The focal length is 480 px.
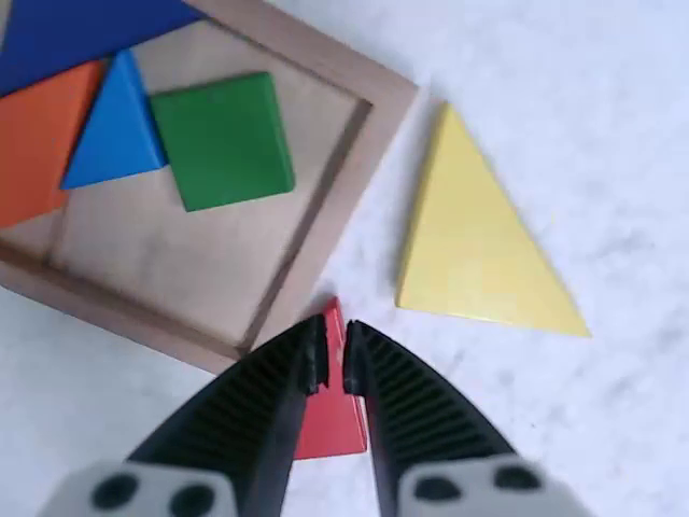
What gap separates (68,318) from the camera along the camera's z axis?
0.598ft

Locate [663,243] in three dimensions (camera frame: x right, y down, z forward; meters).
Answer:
(0.103, -0.005, 0.163)

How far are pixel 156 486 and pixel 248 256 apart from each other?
0.101 metres

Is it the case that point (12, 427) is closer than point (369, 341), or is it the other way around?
point (369, 341)

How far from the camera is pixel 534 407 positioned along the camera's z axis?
0.193 meters

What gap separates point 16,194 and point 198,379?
0.090 m

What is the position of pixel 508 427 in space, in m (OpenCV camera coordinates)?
(0.062, 0.068, 0.197)

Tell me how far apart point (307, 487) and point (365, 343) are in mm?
127

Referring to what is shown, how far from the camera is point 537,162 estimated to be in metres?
0.153

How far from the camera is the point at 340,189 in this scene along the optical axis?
0.493 ft

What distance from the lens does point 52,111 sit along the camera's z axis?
0.141 metres

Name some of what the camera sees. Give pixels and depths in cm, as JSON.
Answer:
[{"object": "wooden tray", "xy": [325, 206], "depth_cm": 15.2}, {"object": "red triangle", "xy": [335, 432], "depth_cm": 19.1}, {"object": "green square", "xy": [221, 141], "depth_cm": 14.2}]

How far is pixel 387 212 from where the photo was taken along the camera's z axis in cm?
16.1

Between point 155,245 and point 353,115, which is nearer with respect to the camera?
point 353,115

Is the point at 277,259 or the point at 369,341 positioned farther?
the point at 277,259

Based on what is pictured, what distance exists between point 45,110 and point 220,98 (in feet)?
0.170

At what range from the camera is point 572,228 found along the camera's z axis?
6.36 inches

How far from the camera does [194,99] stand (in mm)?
138
